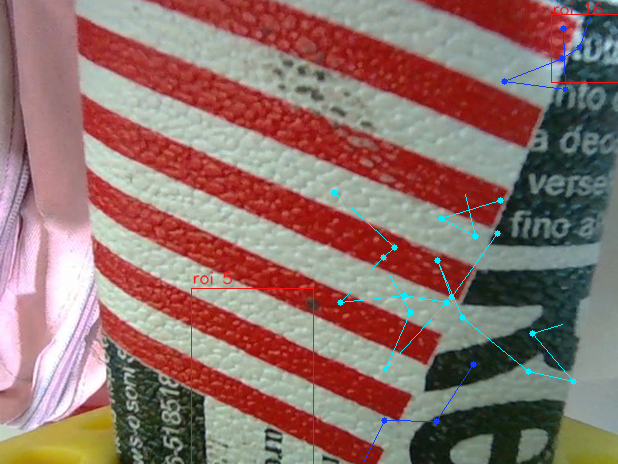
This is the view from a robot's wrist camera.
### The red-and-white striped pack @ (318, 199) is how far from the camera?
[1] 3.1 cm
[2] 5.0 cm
2

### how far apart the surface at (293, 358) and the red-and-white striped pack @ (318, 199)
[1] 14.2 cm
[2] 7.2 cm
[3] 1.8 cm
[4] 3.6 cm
3

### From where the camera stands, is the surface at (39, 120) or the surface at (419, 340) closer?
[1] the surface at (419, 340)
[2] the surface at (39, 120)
1

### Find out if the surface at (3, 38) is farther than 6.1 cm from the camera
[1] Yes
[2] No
1

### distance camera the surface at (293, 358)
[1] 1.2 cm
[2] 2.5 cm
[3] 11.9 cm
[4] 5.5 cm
4

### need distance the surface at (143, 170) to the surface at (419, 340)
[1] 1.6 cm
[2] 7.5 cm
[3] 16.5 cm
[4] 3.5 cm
4

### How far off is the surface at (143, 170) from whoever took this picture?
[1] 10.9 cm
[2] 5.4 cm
2

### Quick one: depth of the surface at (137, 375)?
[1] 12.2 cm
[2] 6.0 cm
2

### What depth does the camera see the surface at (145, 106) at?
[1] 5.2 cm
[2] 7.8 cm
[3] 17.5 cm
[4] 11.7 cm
1

